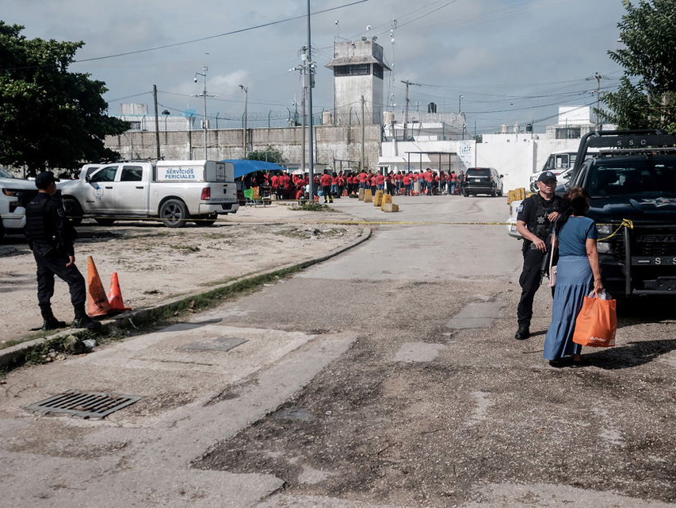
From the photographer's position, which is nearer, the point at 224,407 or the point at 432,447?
the point at 432,447

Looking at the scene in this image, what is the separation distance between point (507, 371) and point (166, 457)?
309cm

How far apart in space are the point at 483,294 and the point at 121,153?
6331cm

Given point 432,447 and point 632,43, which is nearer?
point 432,447

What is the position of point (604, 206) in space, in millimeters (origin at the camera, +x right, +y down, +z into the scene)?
(3132, -555, 8286)

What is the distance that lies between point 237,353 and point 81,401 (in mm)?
1774

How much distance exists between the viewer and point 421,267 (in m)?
13.1

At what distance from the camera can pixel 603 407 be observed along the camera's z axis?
17.0 feet

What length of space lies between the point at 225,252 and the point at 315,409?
10109mm

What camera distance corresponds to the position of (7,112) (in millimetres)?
25743

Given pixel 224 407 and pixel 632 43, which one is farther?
pixel 632 43

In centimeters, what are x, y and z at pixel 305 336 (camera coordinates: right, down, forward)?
(-36, 90, 780)

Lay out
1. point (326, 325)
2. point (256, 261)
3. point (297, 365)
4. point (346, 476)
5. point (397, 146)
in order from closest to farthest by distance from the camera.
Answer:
point (346, 476)
point (297, 365)
point (326, 325)
point (256, 261)
point (397, 146)

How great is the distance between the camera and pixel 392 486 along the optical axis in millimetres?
3921

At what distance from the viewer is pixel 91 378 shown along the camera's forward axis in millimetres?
6351

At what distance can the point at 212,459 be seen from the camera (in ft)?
14.5

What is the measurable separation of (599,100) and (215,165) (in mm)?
10883

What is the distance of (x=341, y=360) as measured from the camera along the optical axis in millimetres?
6699

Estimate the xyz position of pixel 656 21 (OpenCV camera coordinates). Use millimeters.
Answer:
(6381, -4658, 14103)

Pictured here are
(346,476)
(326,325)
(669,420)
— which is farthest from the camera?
(326,325)

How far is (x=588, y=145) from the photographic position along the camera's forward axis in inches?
410

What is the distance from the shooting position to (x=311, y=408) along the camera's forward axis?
5.36m

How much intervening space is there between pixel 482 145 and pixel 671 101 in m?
42.2
